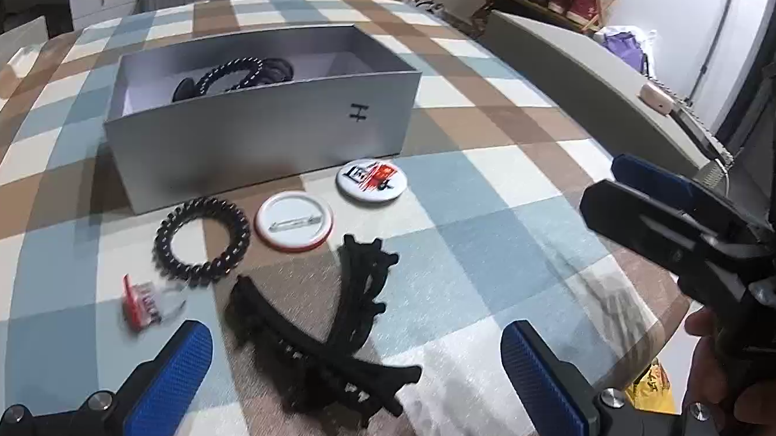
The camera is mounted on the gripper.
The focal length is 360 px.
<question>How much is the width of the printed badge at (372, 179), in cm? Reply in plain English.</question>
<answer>In reality, the printed badge at (372, 179) is 4.4 centimeters wide.</answer>
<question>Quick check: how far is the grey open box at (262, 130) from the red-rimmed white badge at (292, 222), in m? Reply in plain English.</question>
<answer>The vector from the grey open box at (262, 130) to the red-rimmed white badge at (292, 222) has a length of 0.052 meters.</answer>
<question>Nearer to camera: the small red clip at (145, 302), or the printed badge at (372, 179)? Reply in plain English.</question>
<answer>Of the small red clip at (145, 302) and the printed badge at (372, 179), the one in front from the camera's view is the small red clip.</answer>
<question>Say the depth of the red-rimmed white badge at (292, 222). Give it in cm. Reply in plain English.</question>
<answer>The red-rimmed white badge at (292, 222) is at a depth of 18.9 centimeters.</answer>
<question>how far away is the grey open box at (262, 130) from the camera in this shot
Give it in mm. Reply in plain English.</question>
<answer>The range from the camera to the grey open box at (262, 130) is 183 millimeters.</answer>
